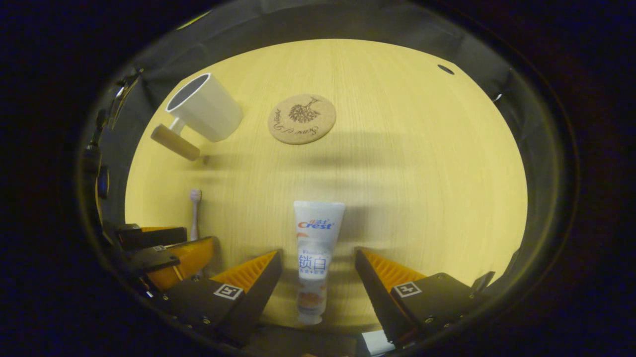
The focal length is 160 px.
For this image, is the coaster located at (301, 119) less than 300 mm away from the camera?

Yes.

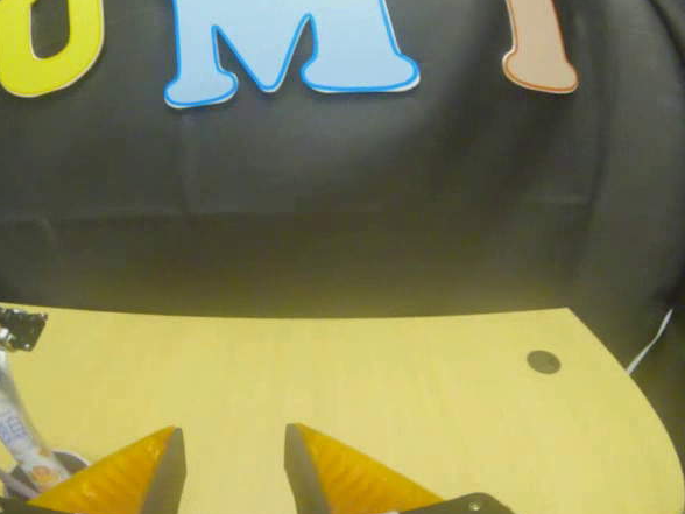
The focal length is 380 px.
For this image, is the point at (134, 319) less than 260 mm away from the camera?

No.

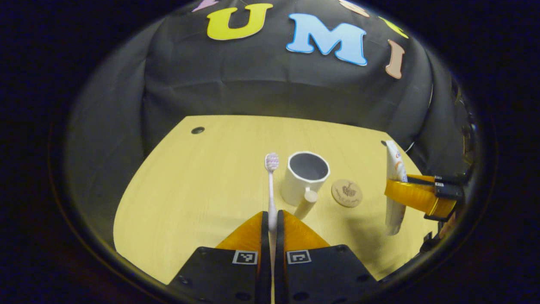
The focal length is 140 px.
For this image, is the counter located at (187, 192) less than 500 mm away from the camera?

Yes.

